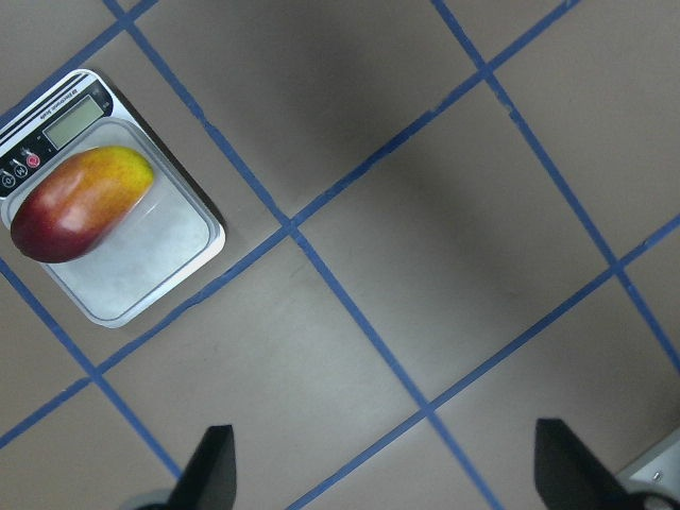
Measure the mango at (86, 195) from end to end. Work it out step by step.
Real size: about 11.8 cm
Endpoints: (27, 255), (132, 150)
Size in the image = sqrt((132 - 27)^2 + (255 - 150)^2) = 148 px
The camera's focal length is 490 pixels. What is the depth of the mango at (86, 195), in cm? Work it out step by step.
Depth = focal length * real size / size in the image = 490 * 11.8 / 148 = 39.1 cm
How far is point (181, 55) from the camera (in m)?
0.458
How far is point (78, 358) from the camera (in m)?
0.487
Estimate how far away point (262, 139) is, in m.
0.472
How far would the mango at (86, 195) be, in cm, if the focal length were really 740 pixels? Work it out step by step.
Depth = focal length * real size / size in the image = 740 * 11.8 / 148 = 59.0 cm
